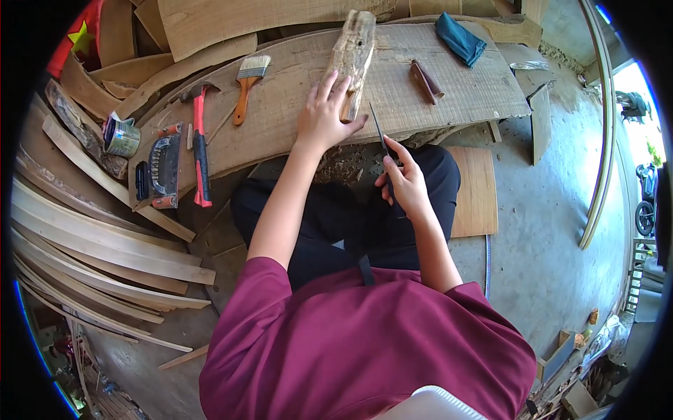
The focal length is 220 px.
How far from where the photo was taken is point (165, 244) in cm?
70.1

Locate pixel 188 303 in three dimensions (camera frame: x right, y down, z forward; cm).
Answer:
(-67.5, 38.5, 72.5)

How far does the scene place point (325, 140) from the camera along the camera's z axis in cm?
35.3

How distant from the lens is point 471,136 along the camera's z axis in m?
0.709

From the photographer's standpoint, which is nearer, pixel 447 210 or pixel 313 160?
pixel 313 160

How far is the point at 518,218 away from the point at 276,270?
0.940m

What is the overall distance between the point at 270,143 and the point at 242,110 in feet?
0.371

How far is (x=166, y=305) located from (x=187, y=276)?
37.7 centimetres

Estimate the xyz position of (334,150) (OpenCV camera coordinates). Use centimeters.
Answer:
(-2.2, -22.9, 72.3)

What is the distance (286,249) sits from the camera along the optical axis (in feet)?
1.194

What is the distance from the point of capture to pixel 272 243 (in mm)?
342

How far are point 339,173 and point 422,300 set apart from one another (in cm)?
52.5

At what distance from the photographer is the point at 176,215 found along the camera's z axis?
74.0 centimetres

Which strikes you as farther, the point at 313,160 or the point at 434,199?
the point at 434,199

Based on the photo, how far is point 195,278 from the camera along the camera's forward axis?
25.71 inches

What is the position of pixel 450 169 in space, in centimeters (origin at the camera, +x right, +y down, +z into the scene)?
(26.8, -11.6, 46.7)

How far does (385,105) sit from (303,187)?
0.810ft

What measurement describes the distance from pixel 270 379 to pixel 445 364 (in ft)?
0.599

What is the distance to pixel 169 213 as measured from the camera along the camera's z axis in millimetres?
736

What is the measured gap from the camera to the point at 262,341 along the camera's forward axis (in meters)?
0.220
